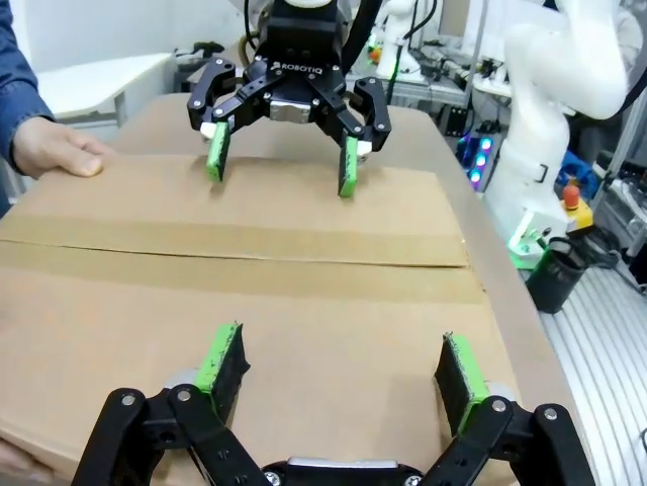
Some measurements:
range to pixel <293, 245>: 21cm
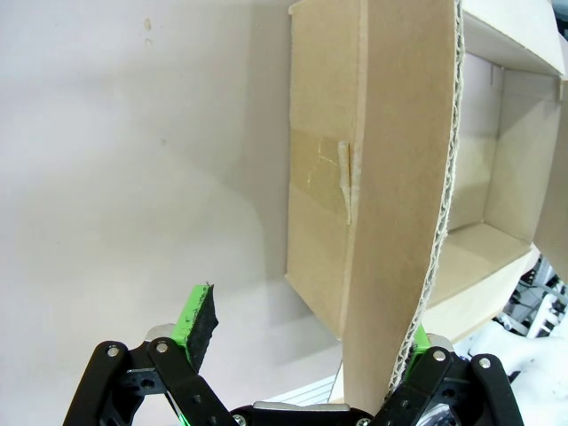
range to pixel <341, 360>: 41cm
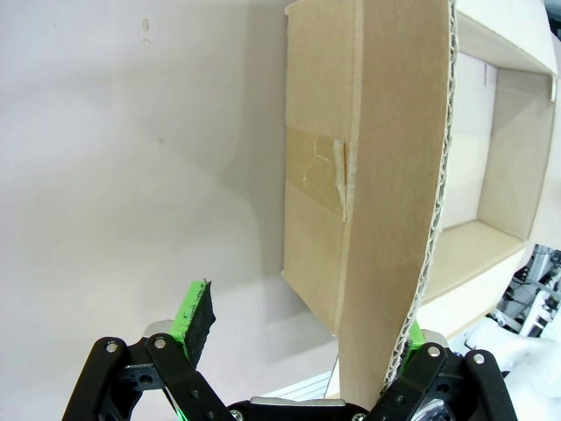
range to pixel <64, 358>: 24cm
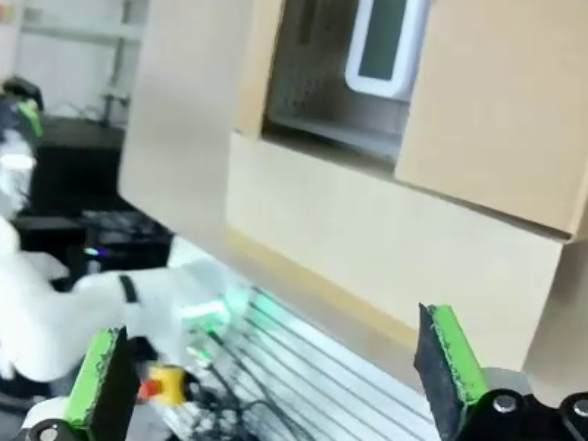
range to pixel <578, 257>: 40cm
